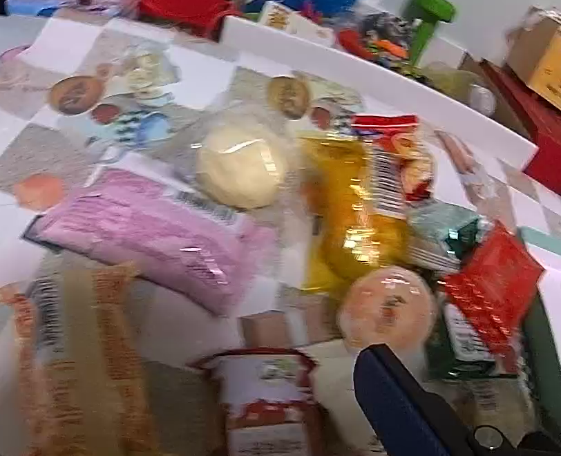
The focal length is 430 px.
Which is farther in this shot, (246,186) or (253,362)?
(246,186)

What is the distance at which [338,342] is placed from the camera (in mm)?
213

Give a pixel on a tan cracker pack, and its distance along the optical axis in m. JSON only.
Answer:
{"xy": [81, 373], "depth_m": 0.128}

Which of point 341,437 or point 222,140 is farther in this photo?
point 222,140

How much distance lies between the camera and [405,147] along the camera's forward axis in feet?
0.950

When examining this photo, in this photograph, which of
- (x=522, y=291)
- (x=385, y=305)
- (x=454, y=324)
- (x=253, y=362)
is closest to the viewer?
(x=253, y=362)

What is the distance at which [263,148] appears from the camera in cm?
24.8

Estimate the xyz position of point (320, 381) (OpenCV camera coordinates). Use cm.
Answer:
(2.1, 7.1, 19.1)

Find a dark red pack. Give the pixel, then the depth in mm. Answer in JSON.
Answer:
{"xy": [268, 435], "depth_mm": 153}

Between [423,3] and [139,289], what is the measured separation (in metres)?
0.640

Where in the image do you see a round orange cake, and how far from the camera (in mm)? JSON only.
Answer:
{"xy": [385, 307], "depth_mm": 209}

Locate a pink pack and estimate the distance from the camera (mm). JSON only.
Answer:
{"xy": [154, 235], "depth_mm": 186}

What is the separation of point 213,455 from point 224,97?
10.39 inches

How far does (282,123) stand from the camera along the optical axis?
0.335 metres

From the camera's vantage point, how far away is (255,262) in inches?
8.24

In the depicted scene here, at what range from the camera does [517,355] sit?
0.270 metres

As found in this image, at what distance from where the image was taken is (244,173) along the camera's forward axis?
24.4cm

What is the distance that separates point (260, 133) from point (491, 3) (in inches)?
25.68

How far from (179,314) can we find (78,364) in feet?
0.243

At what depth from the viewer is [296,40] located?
40.8 centimetres

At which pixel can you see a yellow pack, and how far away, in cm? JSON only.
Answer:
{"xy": [354, 214], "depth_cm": 23.7}

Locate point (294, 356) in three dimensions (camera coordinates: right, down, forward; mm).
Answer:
(8, 56, 182)
